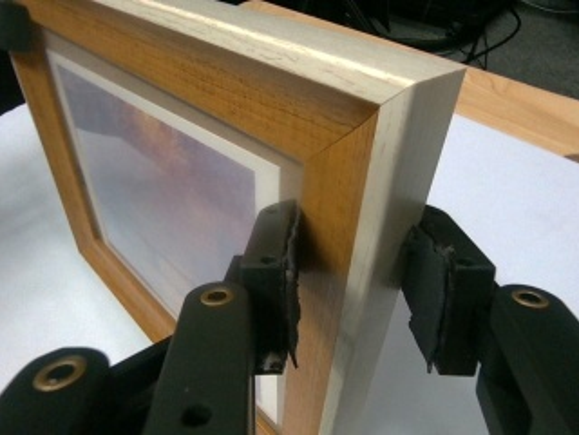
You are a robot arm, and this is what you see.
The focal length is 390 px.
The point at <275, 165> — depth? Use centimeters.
10.0
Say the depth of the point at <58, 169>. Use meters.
0.262
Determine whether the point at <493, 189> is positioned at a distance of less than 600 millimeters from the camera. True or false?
True
